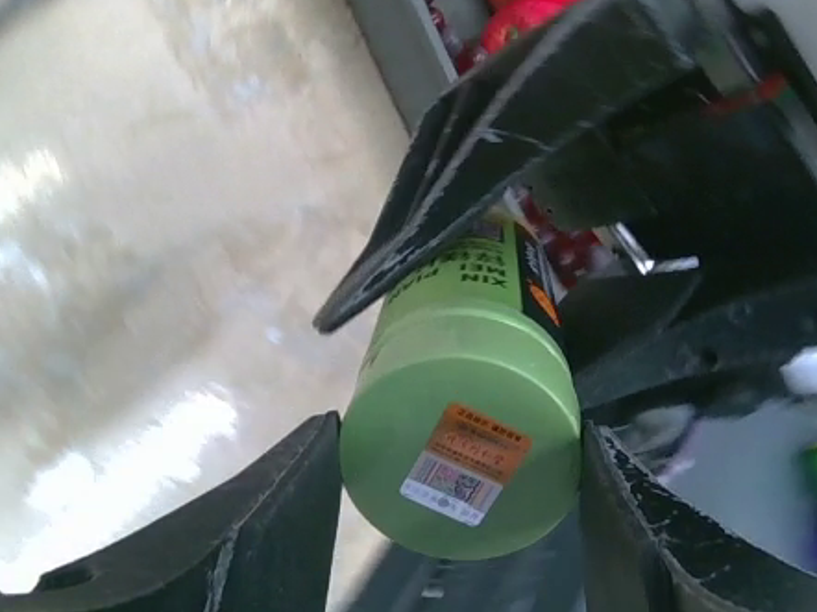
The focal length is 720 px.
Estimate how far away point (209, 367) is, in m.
0.328
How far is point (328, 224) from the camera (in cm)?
39.4
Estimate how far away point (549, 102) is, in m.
0.159
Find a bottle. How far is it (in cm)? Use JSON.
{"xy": [461, 429], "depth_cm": 13.9}
